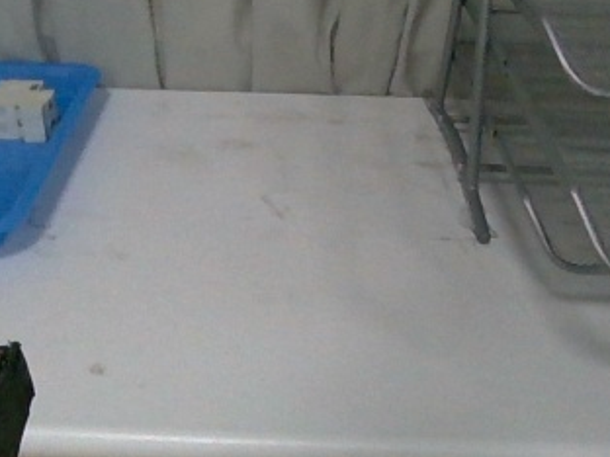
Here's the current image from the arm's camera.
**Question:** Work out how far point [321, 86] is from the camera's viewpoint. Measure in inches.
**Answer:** 31.3in.

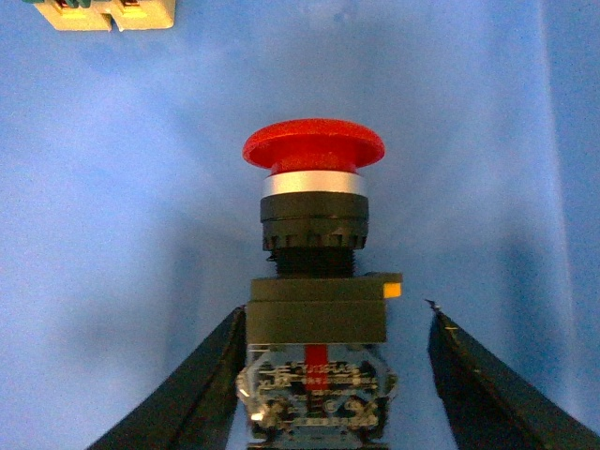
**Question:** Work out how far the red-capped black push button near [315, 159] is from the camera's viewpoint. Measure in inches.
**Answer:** 3.5in.

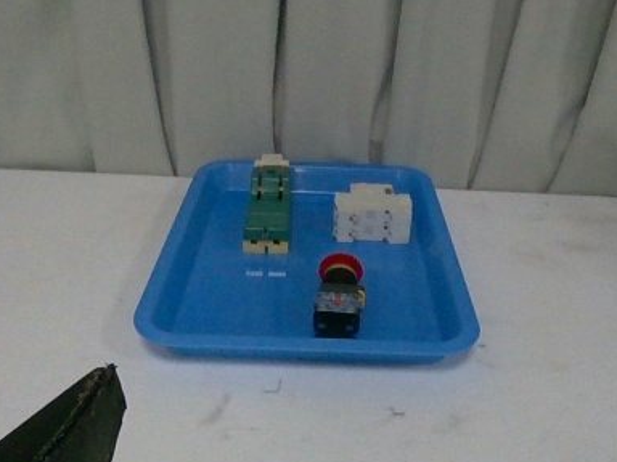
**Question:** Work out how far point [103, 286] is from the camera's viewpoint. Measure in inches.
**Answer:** 22.5in.

